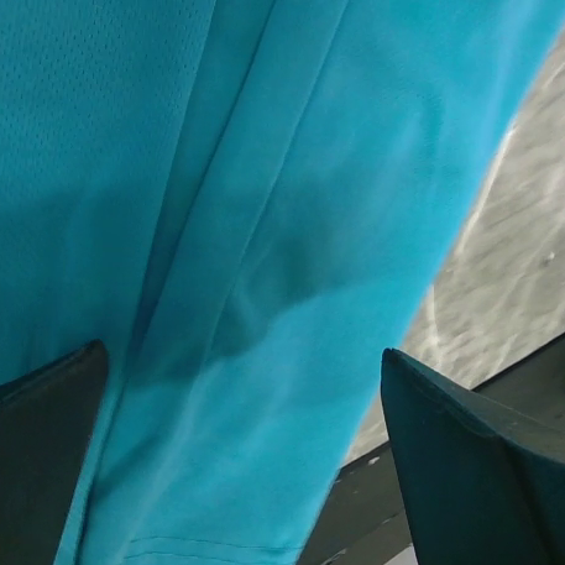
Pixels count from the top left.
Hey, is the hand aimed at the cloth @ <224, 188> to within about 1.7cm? No
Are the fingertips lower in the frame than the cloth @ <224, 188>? Yes
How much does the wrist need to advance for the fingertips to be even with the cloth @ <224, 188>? Around 34mm
